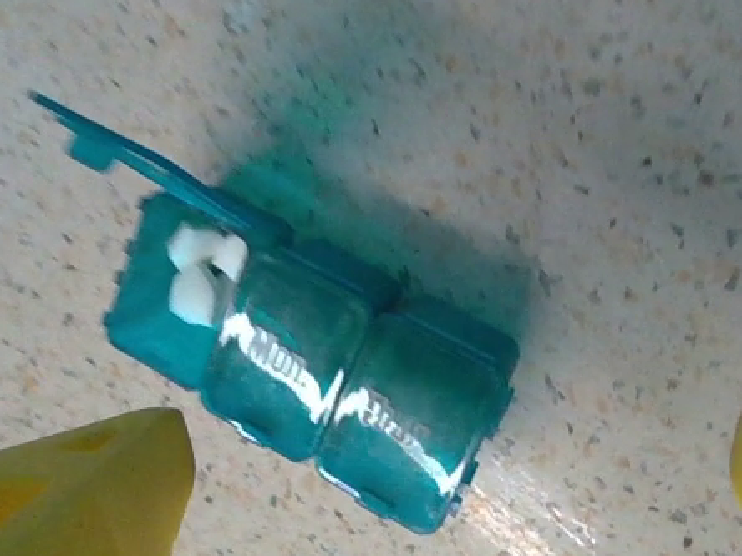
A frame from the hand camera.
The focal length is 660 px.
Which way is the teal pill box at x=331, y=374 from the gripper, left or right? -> Hmm, left.
